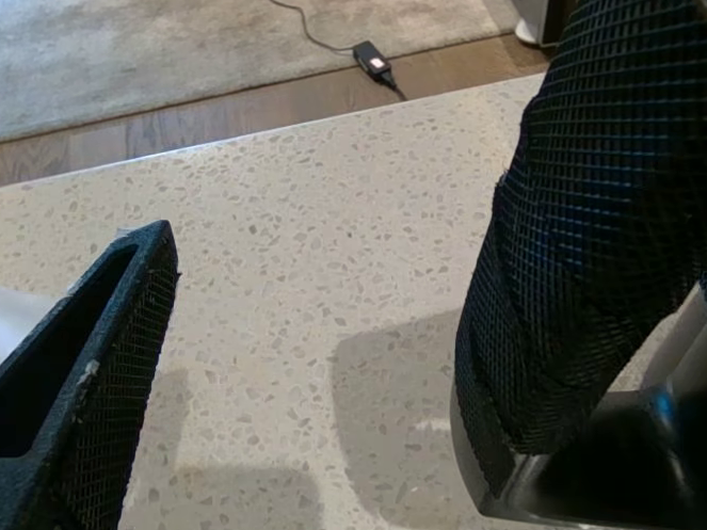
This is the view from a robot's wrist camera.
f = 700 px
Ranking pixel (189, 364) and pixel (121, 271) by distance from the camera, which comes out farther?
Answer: Pixel (189, 364).
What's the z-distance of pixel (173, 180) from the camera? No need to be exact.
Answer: 302 millimeters.
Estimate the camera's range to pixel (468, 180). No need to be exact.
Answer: 287 millimeters.
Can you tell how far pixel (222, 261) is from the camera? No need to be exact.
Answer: 273 millimeters.
